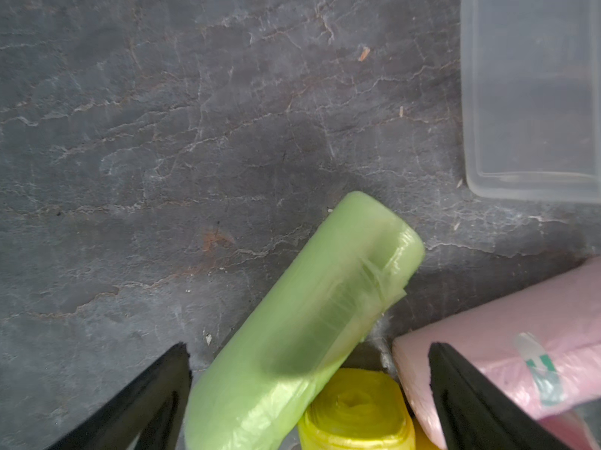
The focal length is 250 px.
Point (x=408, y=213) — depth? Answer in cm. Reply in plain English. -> Point (x=408, y=213) sits 15.3 cm from the camera.
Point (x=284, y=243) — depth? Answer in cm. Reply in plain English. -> Point (x=284, y=243) sits 15.7 cm from the camera.
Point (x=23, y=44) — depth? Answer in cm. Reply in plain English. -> Point (x=23, y=44) sits 15.6 cm from the camera.
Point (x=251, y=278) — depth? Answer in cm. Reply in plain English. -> Point (x=251, y=278) sits 16.0 cm from the camera.
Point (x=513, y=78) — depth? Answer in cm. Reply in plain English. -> Point (x=513, y=78) sits 14.5 cm from the camera.
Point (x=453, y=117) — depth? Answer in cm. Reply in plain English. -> Point (x=453, y=117) sits 14.8 cm from the camera.
